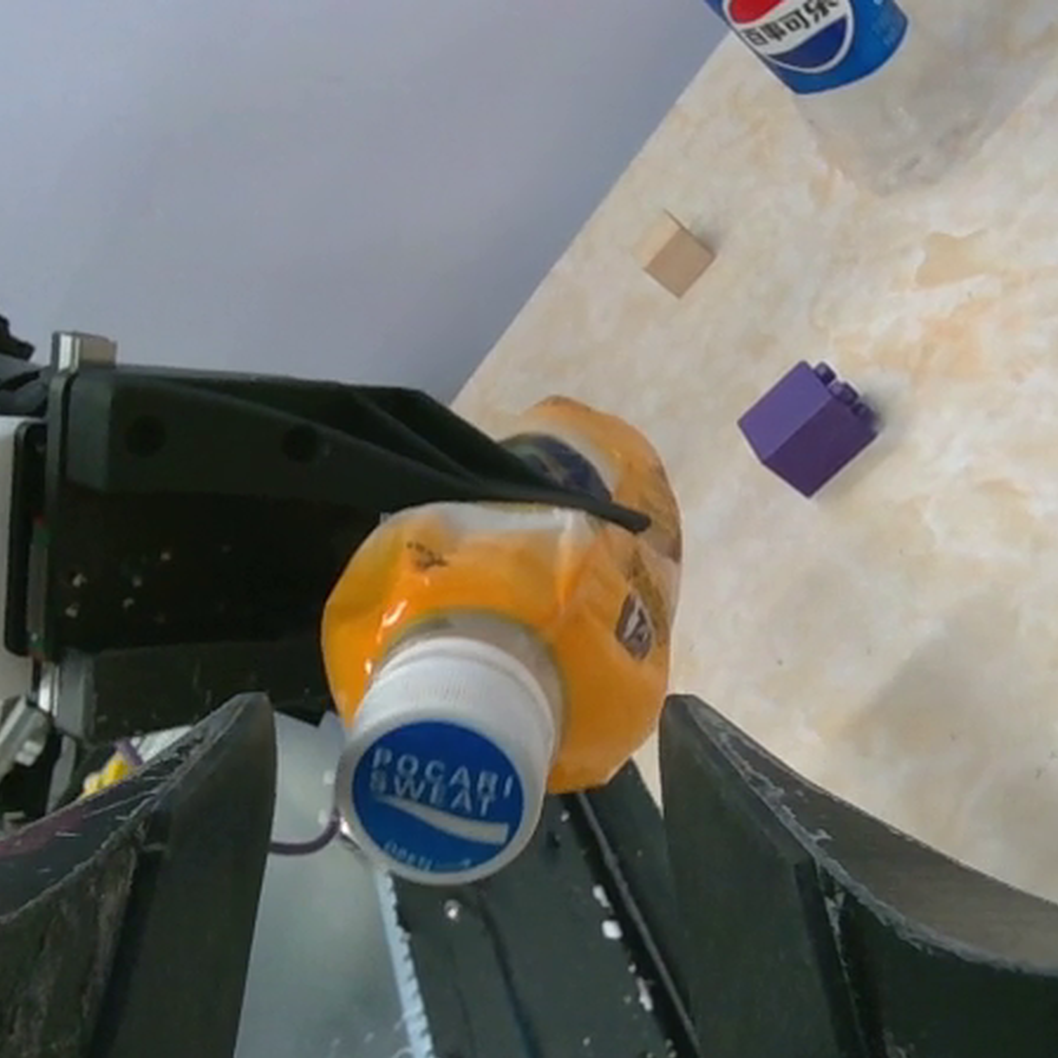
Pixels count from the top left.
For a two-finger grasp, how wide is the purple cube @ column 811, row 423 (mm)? About 44 millimeters across.
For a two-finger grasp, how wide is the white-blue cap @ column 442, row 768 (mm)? About 28 millimeters across.
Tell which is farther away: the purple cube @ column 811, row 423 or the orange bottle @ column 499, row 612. The purple cube is the farther one.
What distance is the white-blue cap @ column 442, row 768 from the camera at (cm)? Roughly 14.2 centimeters.
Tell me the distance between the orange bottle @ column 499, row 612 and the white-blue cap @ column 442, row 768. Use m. approx 0.037 meters
